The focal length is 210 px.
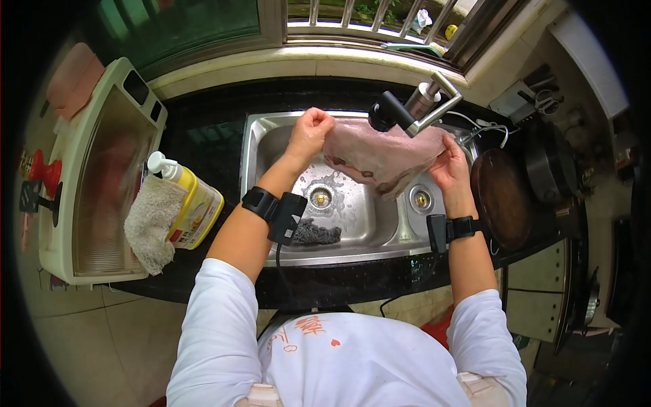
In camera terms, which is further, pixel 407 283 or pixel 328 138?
pixel 407 283

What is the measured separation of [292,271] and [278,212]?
0.694ft

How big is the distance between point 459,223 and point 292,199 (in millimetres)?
278

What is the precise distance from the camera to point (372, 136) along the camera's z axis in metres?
0.360

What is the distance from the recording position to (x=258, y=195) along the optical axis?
0.280 metres

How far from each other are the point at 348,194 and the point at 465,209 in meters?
0.431

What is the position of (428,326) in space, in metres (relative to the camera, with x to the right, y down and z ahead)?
(0.695, 0.797, 1.216)

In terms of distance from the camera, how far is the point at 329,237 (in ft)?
2.109

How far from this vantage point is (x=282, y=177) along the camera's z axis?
0.295 metres

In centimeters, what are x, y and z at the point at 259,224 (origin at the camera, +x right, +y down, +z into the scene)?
(-9.7, 1.4, 27.5)

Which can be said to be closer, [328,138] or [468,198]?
[468,198]

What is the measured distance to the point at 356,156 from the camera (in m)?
0.420

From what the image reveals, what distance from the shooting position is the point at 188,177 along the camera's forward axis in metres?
0.274

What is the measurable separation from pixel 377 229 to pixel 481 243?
1.163ft

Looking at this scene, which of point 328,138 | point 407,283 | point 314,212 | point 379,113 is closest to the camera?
point 379,113

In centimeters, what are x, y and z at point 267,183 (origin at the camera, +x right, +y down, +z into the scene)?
(-9.1, -4.5, 29.0)

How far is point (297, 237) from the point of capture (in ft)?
2.000

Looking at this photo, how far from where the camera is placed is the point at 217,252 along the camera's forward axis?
249mm

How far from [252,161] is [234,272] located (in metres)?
0.326

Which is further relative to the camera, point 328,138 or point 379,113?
point 328,138

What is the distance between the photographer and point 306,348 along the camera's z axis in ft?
0.660

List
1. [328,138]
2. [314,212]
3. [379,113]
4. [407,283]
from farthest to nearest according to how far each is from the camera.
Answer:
[314,212], [407,283], [328,138], [379,113]

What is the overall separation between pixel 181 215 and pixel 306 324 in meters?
0.258
